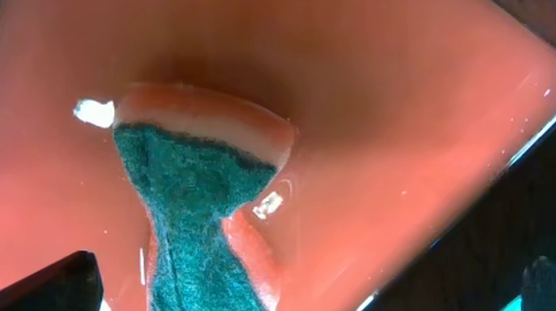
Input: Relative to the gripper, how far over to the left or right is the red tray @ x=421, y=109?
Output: right by 37 millimeters
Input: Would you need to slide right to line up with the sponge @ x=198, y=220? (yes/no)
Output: no
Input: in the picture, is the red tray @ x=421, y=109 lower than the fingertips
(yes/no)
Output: no
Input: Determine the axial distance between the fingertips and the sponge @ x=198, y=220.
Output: roughly 36 millimeters
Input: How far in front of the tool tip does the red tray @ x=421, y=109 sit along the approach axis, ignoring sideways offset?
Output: roughly 64 millimeters
